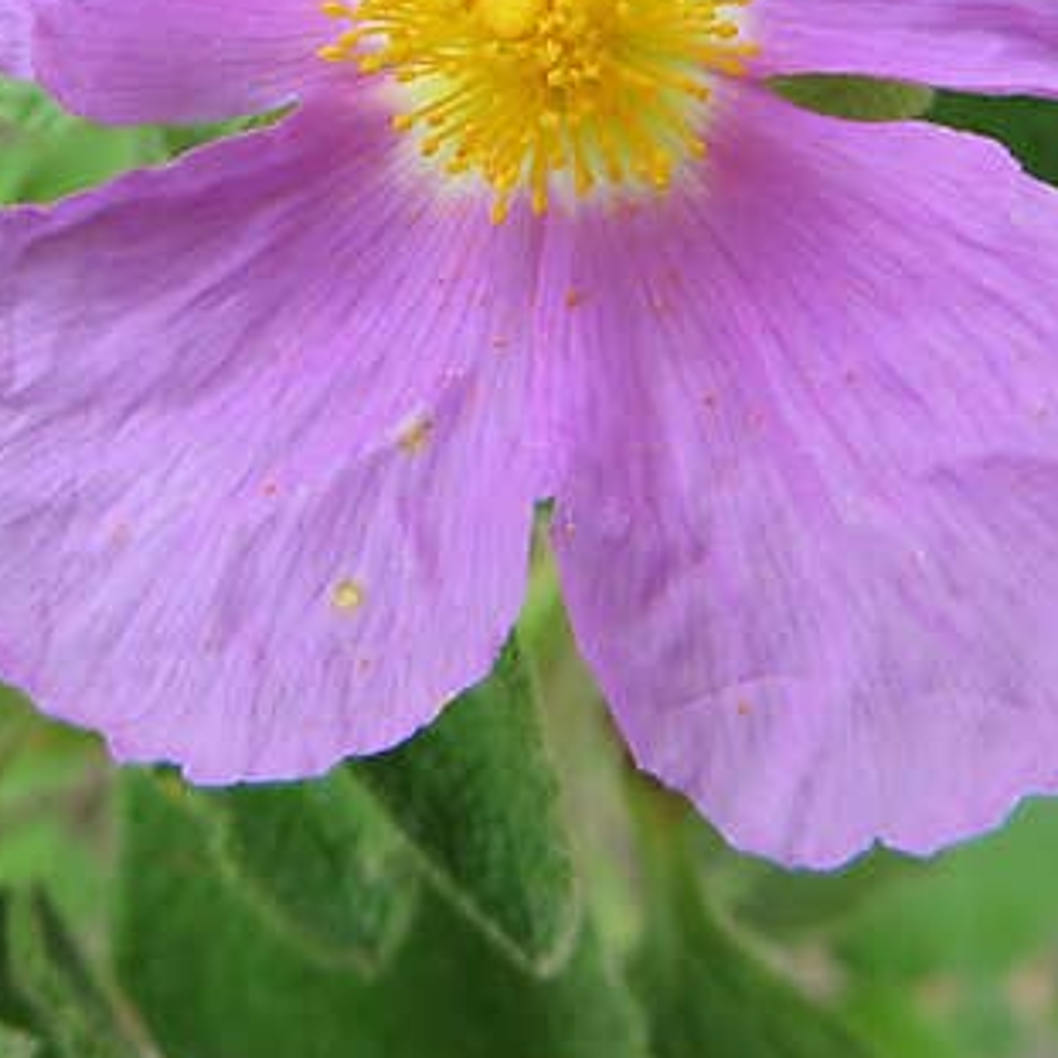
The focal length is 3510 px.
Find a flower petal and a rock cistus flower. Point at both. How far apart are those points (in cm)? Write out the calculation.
Flower petal: at (875, 488), depth ≈ 10.5 cm
Rock cistus flower: at (563, 42), depth ≈ 11.2 cm
Offset across the image ≈ 1.6 cm
Depth offset = 11.2 - 10.5 = 0.7 cm
Total distance = √(offset across the image² + depth offset²) = √(1.6² + 0.7²) = 1.7 cm
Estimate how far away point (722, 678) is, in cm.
10.3
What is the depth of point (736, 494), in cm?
10.6
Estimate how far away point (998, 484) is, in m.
0.103
